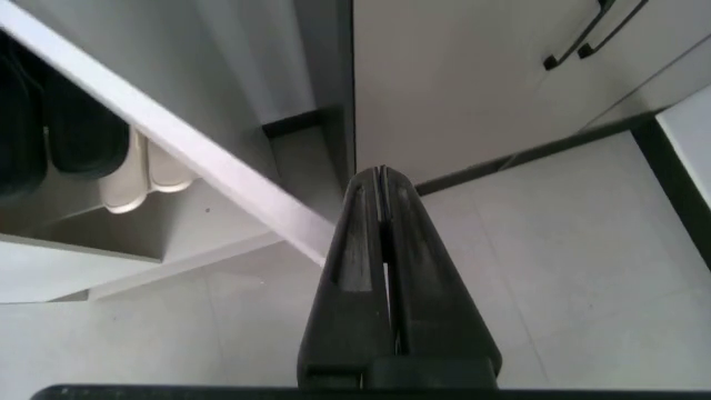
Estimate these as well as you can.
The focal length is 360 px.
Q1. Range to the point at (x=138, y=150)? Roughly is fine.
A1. 64 cm

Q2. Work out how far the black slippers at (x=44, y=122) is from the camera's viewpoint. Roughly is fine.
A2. 41 cm

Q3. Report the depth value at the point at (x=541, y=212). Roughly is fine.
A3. 105 cm

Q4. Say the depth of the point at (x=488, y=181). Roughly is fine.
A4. 107 cm

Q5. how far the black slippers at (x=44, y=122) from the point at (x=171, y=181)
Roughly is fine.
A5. 26 cm

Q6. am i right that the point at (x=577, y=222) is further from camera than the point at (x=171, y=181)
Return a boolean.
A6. true

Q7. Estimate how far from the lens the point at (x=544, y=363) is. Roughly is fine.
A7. 97 cm

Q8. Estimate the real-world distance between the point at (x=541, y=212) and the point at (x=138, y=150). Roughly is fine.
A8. 102 cm

